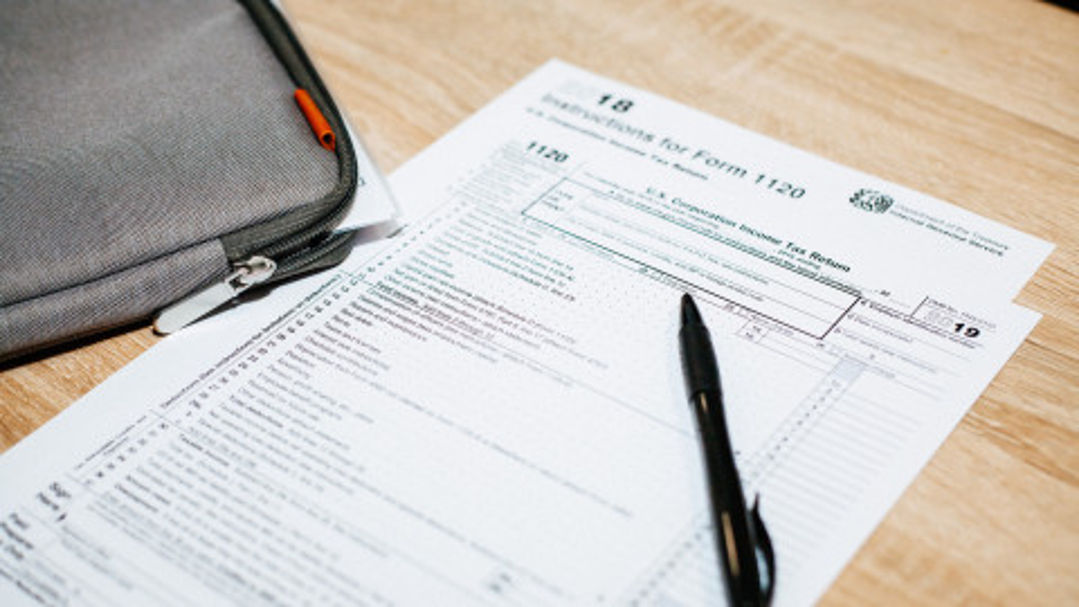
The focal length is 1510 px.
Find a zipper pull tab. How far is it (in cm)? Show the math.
Position in the image: (214, 295)
Endpoints: (153, 329), (273, 261)
Apparent size = √((273 - 153)² + (329 - 261)²) = 138 px
Physical size ≈ 4.0 cm
Distance from the camera = focal length × physical size / apparent size = 1510 × 4.0 / 138 = 43.8 cm
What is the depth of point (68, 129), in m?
0.466
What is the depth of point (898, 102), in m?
0.513
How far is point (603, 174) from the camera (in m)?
0.488
